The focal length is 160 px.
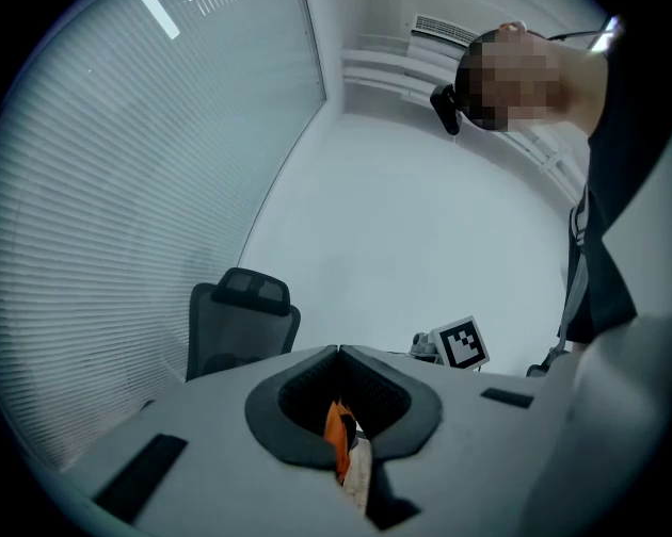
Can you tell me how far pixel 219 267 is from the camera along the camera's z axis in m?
0.70

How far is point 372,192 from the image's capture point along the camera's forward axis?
1.01m

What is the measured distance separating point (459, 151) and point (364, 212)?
114.8 cm

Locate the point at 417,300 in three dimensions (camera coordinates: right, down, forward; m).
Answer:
(0.480, 0.193, 0.880)

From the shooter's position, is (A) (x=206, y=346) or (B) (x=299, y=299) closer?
(A) (x=206, y=346)

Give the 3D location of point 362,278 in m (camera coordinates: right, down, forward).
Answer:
(0.150, 0.059, 0.918)

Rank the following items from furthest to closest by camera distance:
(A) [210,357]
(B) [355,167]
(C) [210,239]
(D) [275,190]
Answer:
1. (B) [355,167]
2. (D) [275,190]
3. (C) [210,239]
4. (A) [210,357]

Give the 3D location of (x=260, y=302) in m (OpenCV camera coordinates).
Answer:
(-0.352, 0.158, 0.708)

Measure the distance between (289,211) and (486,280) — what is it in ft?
4.71

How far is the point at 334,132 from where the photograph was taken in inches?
44.79

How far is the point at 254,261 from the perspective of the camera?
87.1cm

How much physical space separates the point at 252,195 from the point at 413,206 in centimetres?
98.7

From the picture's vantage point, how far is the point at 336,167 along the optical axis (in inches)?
41.70

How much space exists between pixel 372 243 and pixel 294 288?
21.10 inches

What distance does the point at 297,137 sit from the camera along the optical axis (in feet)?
2.83

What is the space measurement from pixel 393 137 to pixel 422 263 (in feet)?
3.58

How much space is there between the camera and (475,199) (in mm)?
957

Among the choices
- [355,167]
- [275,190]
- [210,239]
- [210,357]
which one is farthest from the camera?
[355,167]

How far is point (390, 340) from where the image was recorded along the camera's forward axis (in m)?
0.85

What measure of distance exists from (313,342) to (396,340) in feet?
1.57

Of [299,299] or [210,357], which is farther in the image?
[299,299]

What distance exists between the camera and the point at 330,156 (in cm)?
108.5
